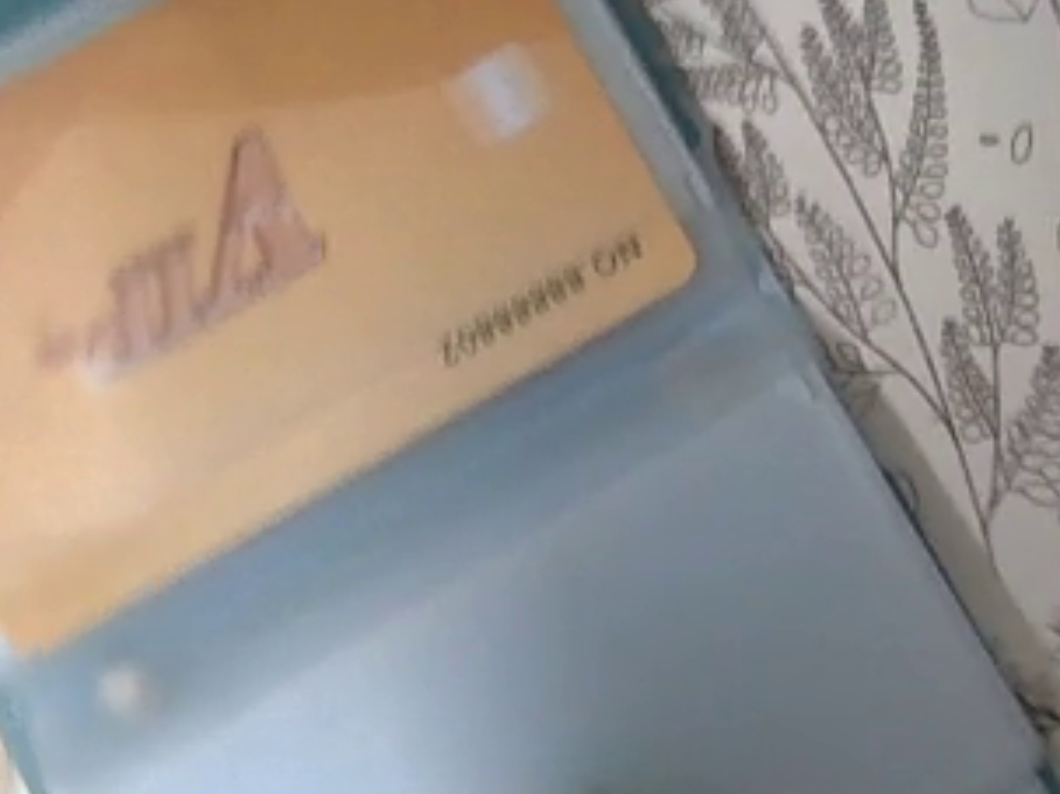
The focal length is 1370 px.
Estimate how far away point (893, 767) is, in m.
0.153
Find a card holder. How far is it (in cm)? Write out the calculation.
Pixel: (243, 281)
Opposite edges: (13, 740), (786, 295)
Span in the image = sqrt((786 - 13)^2 + (740 - 295)^2) = 892 px
True span: about 10.0 cm
Distance from the camera = focal length * true span / span in the image = 1370 * 10.0 / 892 = 15.4 cm
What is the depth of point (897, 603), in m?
0.149
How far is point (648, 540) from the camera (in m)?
0.153
